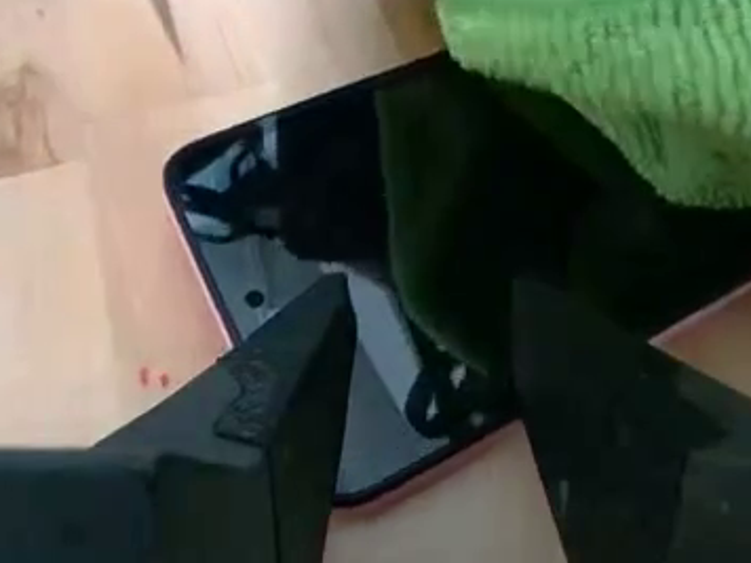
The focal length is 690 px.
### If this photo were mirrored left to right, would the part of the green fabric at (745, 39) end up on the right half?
No

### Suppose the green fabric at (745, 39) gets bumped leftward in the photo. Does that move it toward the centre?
Yes

